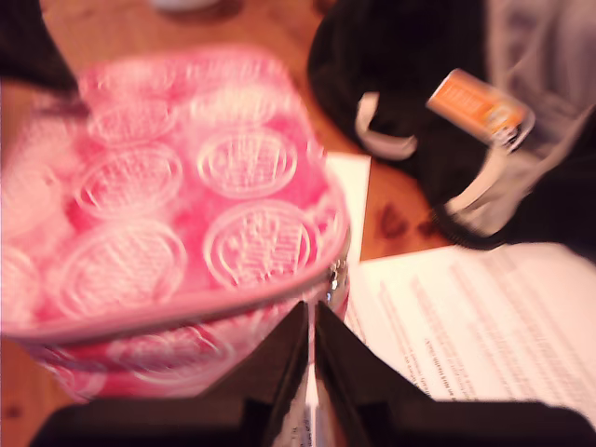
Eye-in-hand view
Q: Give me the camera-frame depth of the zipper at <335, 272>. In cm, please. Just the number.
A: 20.9
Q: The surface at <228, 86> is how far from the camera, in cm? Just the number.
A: 30.2
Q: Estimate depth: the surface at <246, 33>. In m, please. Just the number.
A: 0.599
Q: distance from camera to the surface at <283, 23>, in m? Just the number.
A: 0.620
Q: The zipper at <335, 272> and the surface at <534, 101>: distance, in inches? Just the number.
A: 10.9
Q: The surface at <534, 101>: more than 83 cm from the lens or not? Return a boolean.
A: False
